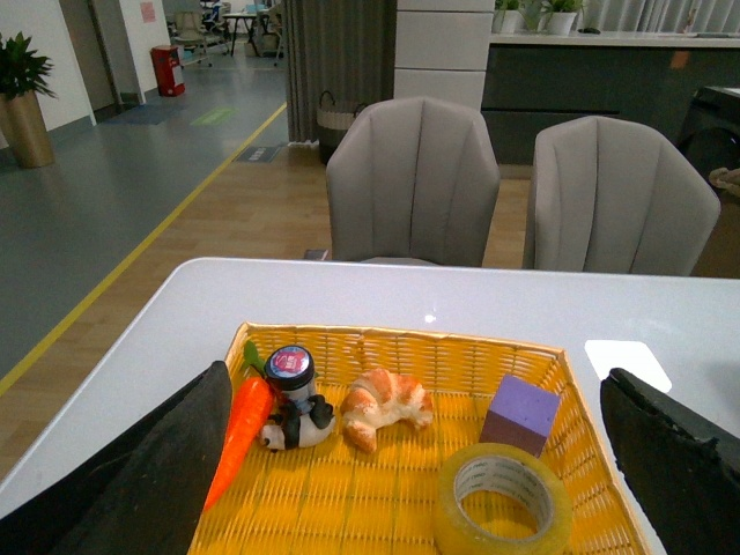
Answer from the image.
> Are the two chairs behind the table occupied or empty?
empty
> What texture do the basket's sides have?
a woven, wicker-like texture
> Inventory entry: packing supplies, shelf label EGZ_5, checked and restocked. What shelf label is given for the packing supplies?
The shelf label for the packing supplies is EGZ_5.
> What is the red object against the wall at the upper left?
a fire extinguisher box
> What's the distance to the carrot near [238, 433] from the camera position?
43.1 centimetres
